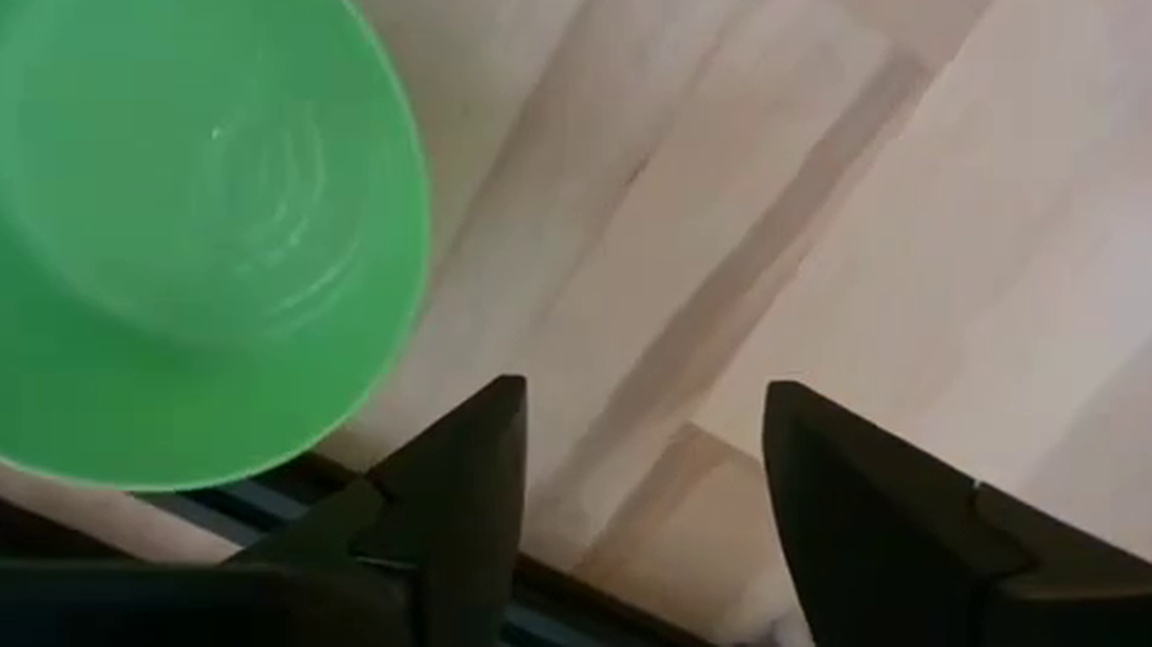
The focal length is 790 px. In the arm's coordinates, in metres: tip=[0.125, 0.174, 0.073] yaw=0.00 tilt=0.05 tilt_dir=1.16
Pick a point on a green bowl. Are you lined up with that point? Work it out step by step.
Green bowl: at (103, 172)
Going straight down, the gripper lands at: (606, 246)
Offset right in the picture ≈ -0.117 m
Offset up in the picture ≈ 0.021 m
Picture right, in the arm's axes = (cos(yaw), sin(yaw)) = (cos(0.00), sin(0.00)) = (1.000, 0.000)
Picture up, in the arm's axes = (-sin(yaw), cos(yaw)) = (0.000, 1.000)
Move = offset right × picture right + offset up × picture up = -0.117 × (1.000, 0.000) + 0.021 × (0.000, 1.000) = (-0.117, 0.021) m
New position = tip + move = (0.125, 0.174) + (-0.117, 0.021) = (0.008, 0.195) m
Distance to move = √((-0.117)² + 0.021²) = 0.119 m
Lined up (within 0.02 m)? 0.119 ≥ 0.02, so no
